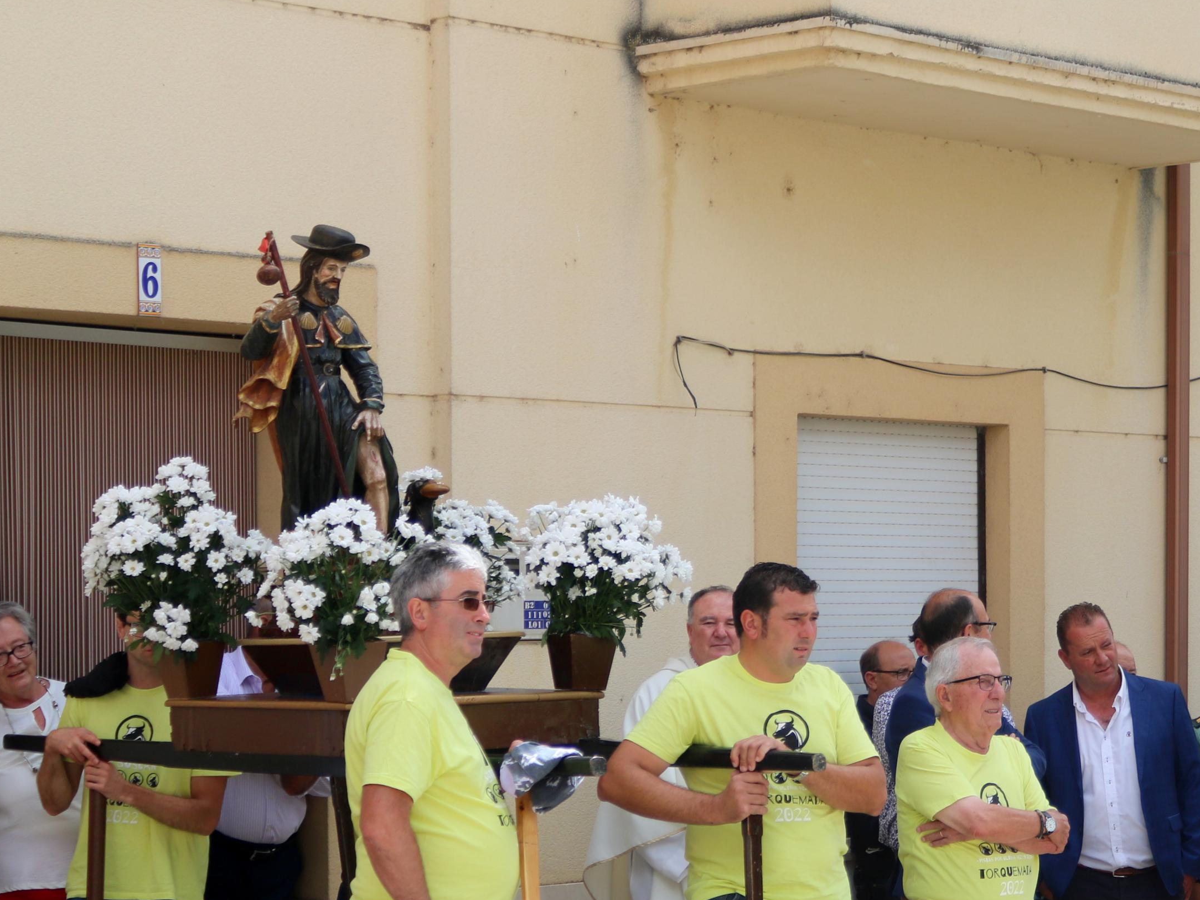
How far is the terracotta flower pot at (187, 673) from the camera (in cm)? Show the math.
Edge pixels: (158, 670), (220, 670)
Physical size ≈ 17.2 cm
Apparent size = 220 − 158 = 62 px
Focal length ≈ 2420 px
Depth = focal length × physical size / apparent size = 2420 × 17.2 / 62 = 671.4 cm
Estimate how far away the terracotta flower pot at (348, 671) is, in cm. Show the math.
Edge pixels: (311, 647), (391, 647)
Physical size ≈ 20.7 cm
Apparent size = 391 − 311 = 80 px
Depth = focal length × physical size / apparent size = 2420 × 20.7 / 80 = 626.2 cm
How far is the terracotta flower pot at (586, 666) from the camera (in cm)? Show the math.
Edge pixels: (545, 647), (618, 647)
Physical size ≈ 20.2 cm
Apparent size = 618 − 545 = 73 px
Depth = focal length × physical size / apparent size = 2420 × 20.2 / 73 = 669.6 cm
